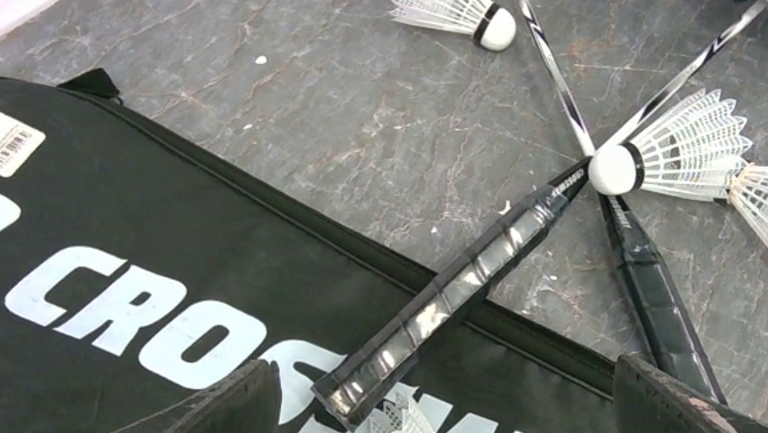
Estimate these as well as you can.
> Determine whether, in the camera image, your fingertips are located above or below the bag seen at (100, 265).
below
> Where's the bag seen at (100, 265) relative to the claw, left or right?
left
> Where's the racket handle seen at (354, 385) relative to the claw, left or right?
left
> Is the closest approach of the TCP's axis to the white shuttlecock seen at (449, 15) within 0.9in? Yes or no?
no
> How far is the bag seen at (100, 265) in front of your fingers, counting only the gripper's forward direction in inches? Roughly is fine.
5in
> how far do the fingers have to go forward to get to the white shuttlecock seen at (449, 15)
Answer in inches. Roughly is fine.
12in
